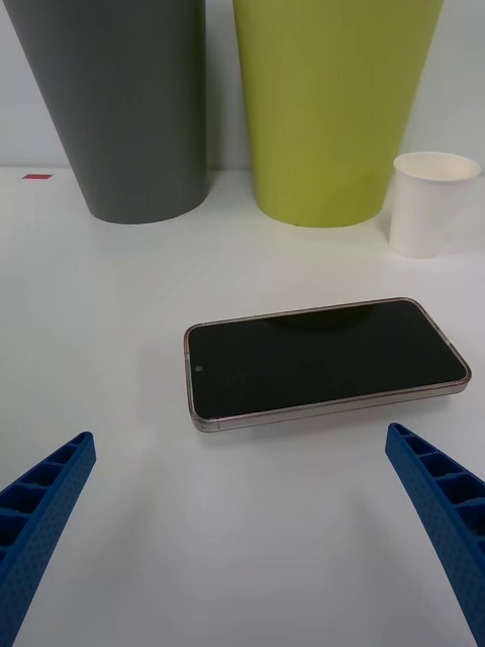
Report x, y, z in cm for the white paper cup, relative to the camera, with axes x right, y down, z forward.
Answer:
(15.8, -11.1, 33.8)
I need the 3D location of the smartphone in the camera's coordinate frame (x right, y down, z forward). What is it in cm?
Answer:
(1.4, 2.7, 23.4)
